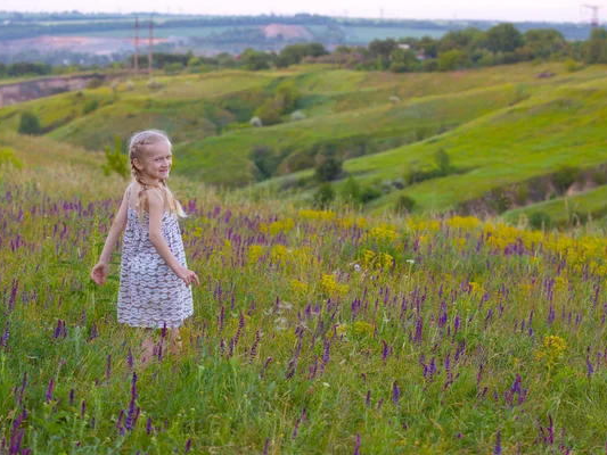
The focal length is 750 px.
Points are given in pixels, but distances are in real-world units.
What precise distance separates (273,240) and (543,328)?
2725 millimetres

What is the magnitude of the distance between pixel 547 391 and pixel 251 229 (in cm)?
399

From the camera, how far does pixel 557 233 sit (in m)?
9.53

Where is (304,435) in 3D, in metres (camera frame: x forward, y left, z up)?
(3.07, 0.00, -0.85)

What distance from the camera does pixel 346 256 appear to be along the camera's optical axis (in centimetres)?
623

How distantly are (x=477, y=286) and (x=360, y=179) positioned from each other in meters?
50.3

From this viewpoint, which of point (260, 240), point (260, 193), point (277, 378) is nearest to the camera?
point (277, 378)

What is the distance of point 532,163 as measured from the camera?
54988mm

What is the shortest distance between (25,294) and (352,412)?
206 centimetres

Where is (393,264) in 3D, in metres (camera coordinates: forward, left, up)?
(6.02, -0.72, -0.30)

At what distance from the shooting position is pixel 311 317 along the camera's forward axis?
4.41 m

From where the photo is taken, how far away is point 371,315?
4.50 meters

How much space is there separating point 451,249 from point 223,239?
202 cm

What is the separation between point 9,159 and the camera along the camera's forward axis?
14.8 metres

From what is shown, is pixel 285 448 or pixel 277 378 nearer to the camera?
pixel 285 448

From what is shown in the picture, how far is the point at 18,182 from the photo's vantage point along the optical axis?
1008 cm

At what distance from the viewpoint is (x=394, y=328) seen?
438 centimetres

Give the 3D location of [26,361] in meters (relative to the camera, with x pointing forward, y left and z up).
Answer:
(3.33, 1.24, -0.60)

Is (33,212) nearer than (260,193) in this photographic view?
Yes

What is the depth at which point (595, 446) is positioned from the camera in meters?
3.30

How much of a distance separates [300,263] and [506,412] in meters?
2.45

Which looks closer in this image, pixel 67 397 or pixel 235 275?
pixel 67 397

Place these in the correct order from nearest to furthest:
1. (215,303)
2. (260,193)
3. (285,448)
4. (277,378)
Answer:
(285,448) → (277,378) → (215,303) → (260,193)
